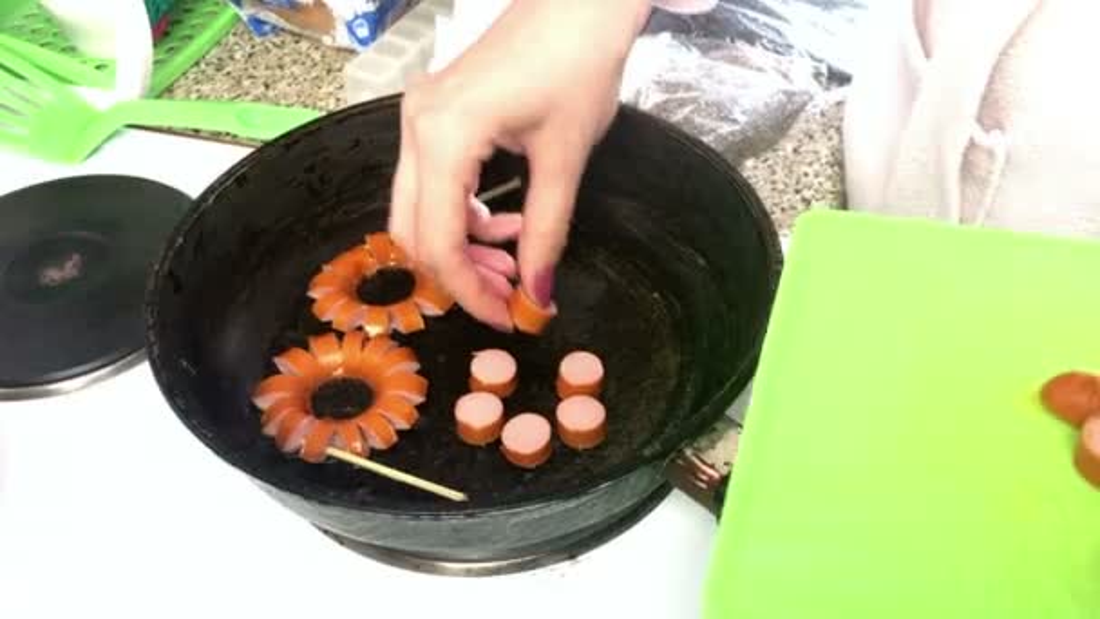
From end to end, how long is the frying pan rim in centimeters? Format: JSON Answer: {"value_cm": 23.2}
Which is the more distant of the black frying pan and the frying pan rim? Format: JSON Answer: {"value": "black frying pan"}
Any idea how wide the black frying pan is in centimeters? Format: JSON Answer: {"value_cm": 27.6}
The wooden skewer at pixel (395, 475) and the green plastic handle: which is further from the camera? Format: JSON Answer: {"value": "green plastic handle"}
